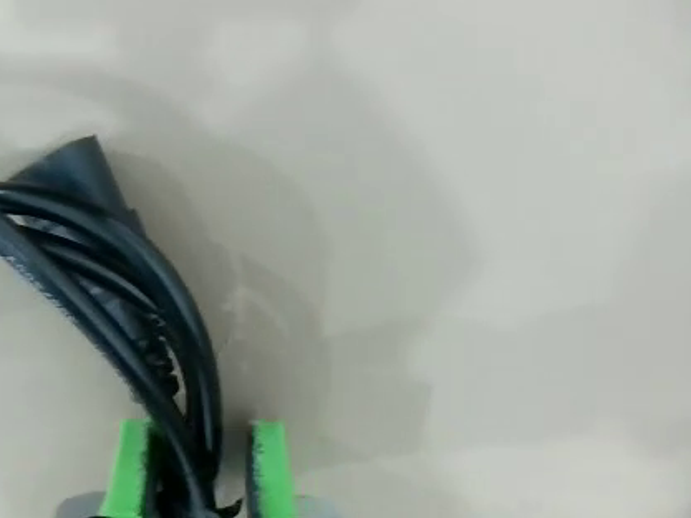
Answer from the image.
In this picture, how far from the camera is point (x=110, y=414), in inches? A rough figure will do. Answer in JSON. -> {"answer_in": 6}
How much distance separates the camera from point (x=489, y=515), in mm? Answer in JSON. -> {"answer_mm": 179}
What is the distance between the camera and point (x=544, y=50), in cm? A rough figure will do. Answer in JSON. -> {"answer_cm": 15}
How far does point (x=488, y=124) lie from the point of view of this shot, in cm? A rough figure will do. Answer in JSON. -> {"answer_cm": 15}
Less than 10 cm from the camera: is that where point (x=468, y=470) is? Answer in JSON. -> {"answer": false}
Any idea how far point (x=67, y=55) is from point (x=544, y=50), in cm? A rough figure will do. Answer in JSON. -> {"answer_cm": 12}
